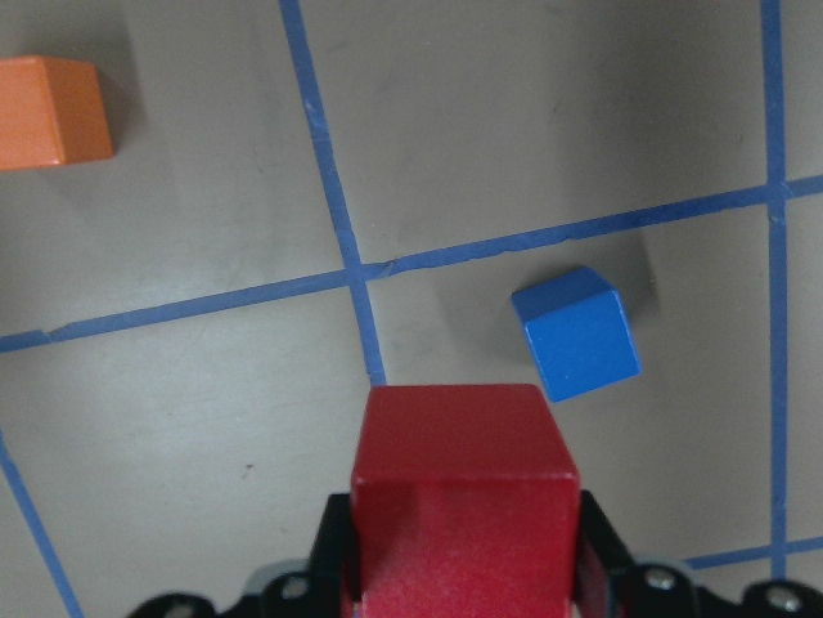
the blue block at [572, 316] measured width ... 5 cm
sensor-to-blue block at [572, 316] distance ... 30 cm
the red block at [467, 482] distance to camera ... 13 cm
